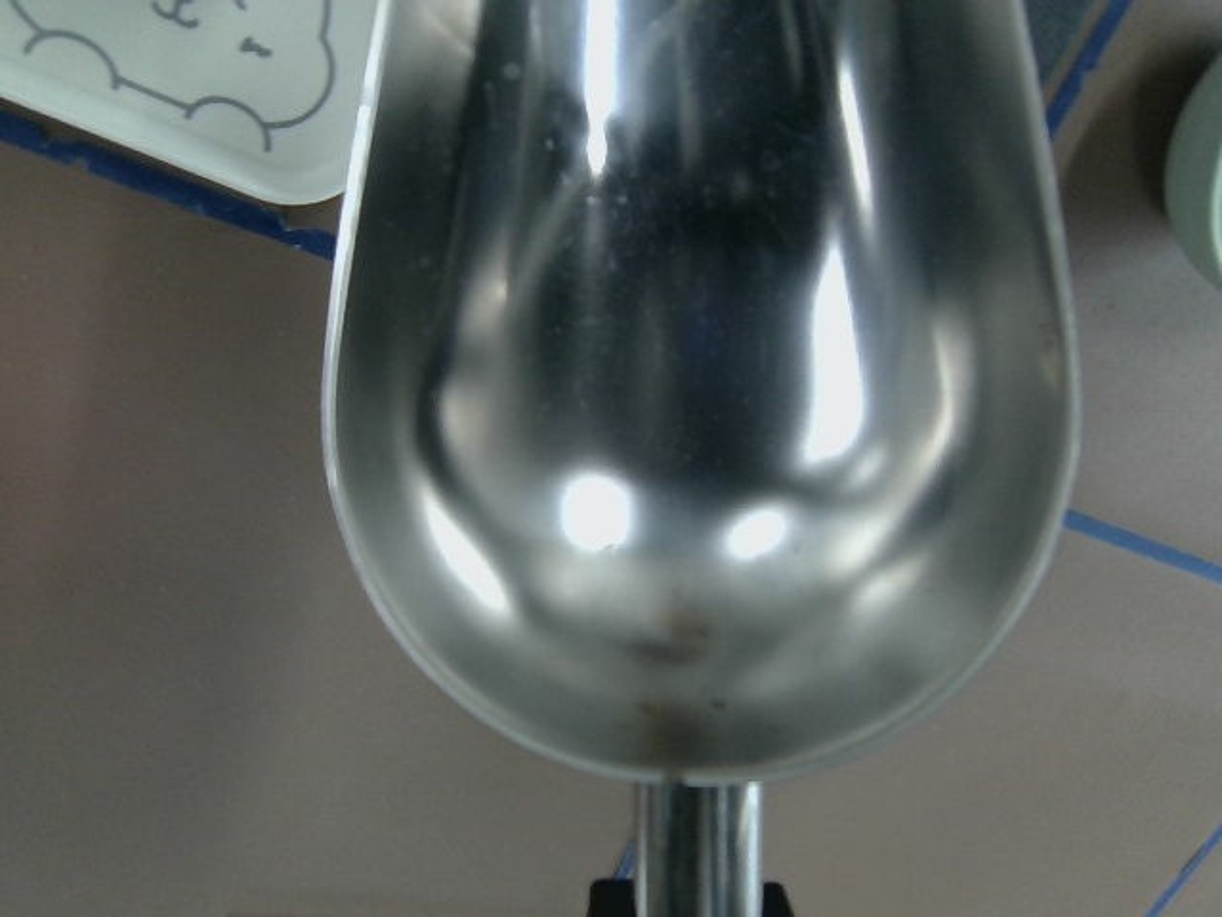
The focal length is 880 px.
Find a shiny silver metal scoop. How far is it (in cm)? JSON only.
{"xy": [701, 415], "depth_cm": 13.8}
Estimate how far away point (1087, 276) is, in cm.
39.5
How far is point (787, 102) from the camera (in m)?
0.139
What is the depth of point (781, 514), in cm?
13.6
